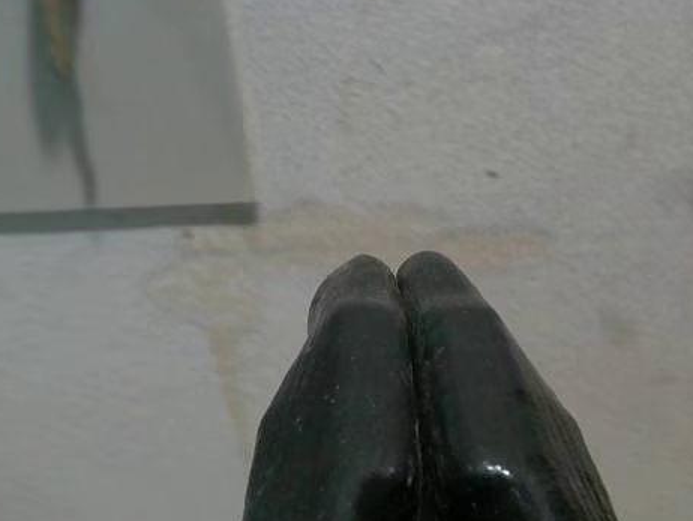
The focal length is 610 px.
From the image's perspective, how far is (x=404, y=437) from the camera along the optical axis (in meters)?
0.061

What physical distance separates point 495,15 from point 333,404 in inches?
7.47

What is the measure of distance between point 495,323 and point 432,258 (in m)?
0.026

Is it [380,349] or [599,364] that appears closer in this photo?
[380,349]

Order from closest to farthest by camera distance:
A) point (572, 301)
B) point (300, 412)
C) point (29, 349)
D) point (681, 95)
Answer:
point (300, 412) → point (681, 95) → point (572, 301) → point (29, 349)

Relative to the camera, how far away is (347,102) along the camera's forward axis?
0.773ft

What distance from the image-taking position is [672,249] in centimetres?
23.7

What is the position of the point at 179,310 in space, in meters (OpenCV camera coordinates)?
(-0.080, 0.024, 0.291)

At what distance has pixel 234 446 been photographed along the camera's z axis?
321 mm

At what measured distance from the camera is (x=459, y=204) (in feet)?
0.804

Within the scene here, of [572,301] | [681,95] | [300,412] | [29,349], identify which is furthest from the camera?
[29,349]

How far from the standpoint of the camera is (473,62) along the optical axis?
221 millimetres

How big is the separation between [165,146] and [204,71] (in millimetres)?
37

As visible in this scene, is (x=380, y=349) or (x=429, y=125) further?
(x=429, y=125)

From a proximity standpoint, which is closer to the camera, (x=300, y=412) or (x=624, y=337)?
(x=300, y=412)

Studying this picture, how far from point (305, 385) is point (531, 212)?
0.194m

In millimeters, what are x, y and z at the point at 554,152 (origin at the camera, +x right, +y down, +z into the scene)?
(78, -41, 230)

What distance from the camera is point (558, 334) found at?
0.261m

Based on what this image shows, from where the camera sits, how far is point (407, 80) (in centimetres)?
22.8

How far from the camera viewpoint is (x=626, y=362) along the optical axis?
0.857 feet

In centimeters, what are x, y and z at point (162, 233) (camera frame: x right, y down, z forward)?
(-8.3, -1.2, 27.4)

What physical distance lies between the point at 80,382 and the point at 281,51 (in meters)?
0.206
